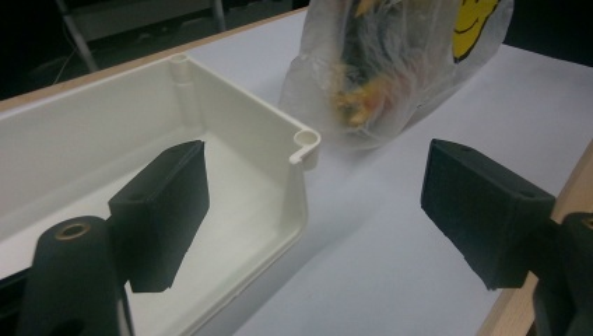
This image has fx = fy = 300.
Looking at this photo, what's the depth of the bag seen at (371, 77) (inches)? roughly 11 inches
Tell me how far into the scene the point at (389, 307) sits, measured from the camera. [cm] roughly 21 centimetres
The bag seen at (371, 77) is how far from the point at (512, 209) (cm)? roughly 23 centimetres
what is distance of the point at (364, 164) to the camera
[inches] roughly 12 inches
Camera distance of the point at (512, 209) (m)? roughly 0.07 metres
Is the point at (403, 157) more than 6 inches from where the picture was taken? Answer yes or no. yes
